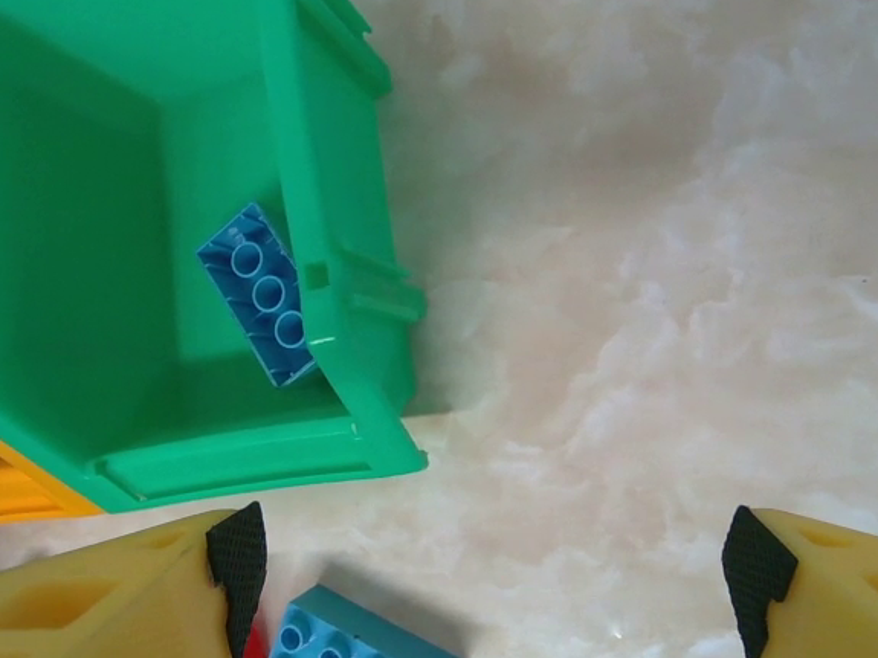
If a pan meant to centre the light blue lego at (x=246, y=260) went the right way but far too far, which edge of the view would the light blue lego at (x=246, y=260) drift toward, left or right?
right

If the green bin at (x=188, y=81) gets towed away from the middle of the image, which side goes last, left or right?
right

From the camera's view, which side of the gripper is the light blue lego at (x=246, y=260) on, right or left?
left

